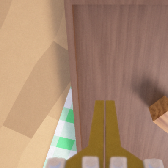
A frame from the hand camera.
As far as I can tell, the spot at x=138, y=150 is 294 mm from the camera.
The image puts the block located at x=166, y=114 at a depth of 223 mm.
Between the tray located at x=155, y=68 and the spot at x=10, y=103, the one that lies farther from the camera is the spot at x=10, y=103.
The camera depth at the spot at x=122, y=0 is 175 mm.
